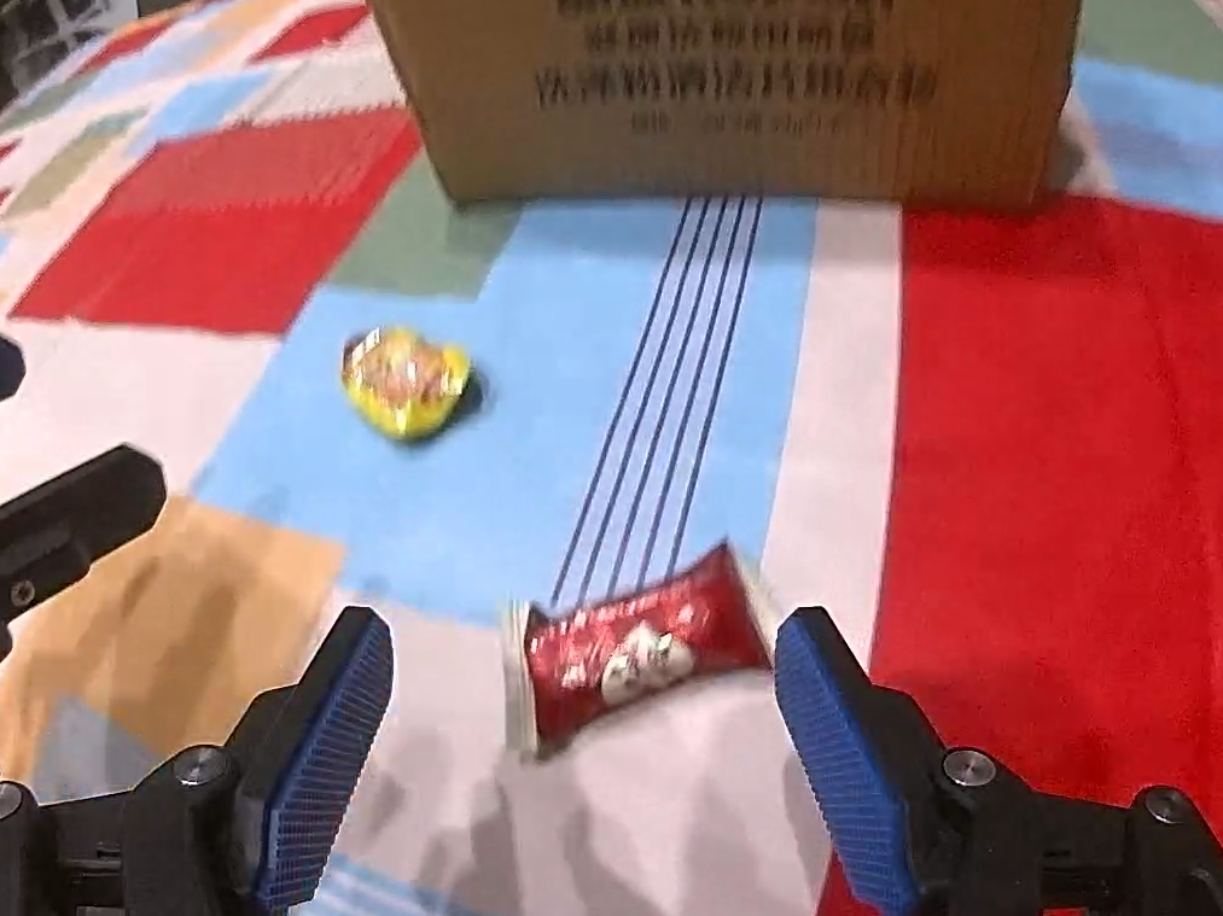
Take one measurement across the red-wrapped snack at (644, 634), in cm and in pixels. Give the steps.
Physical size: about 6.3 cm
Opposite edges: (507, 689), (761, 588)
Size in pixels = sqrt((761 - 507)^2 + (689 - 588)^2) = 273 px
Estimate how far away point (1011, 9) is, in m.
0.169
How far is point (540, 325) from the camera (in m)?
0.243
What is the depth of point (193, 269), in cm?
31.6
